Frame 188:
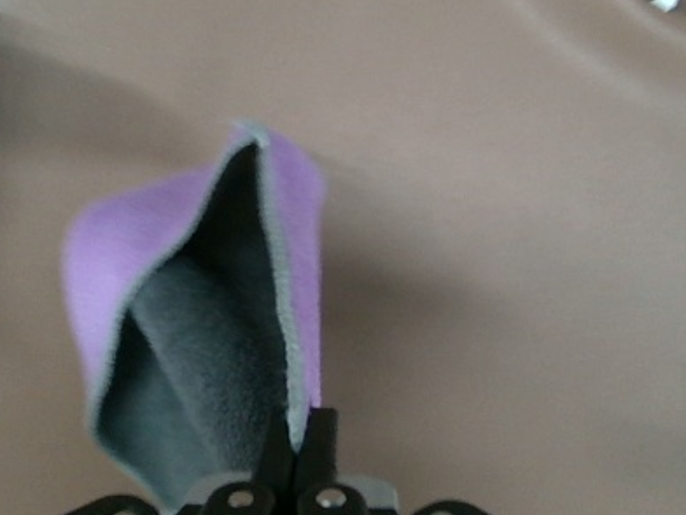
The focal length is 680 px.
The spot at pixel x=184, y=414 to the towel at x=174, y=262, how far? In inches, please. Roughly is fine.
2 inches
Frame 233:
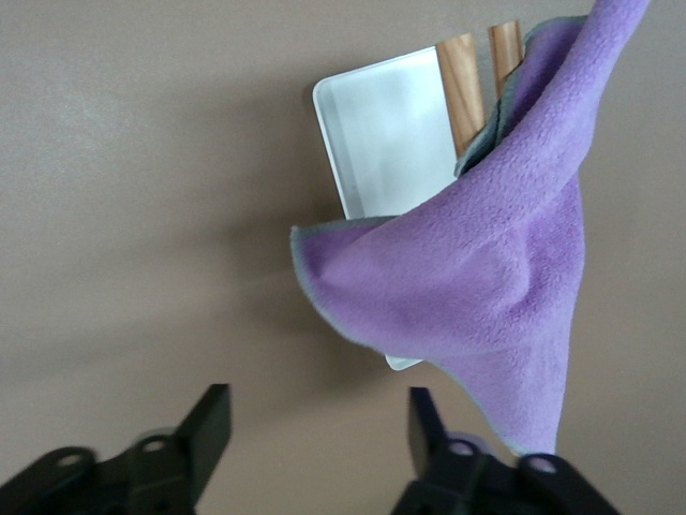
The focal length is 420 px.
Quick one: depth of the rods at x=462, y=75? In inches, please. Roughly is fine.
7 inches
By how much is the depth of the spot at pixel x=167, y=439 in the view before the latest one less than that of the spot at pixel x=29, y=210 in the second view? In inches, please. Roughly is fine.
2 inches
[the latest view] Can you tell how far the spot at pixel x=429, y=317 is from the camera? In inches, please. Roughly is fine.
8 inches
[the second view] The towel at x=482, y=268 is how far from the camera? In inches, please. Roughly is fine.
8 inches
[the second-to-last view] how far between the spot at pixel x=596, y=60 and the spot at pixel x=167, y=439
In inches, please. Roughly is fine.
19 inches
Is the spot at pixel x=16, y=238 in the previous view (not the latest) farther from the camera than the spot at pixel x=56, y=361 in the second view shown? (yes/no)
yes
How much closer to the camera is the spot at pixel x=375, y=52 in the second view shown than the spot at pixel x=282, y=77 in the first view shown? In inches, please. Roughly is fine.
8 inches
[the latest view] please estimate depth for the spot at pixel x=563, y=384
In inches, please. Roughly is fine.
10 inches
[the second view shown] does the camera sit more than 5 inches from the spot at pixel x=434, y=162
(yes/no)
yes
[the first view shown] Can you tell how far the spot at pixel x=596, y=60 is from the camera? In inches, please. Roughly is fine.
21 inches
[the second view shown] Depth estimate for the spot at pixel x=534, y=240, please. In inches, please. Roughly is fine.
8 inches
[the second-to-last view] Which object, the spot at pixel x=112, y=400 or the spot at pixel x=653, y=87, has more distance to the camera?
the spot at pixel x=653, y=87
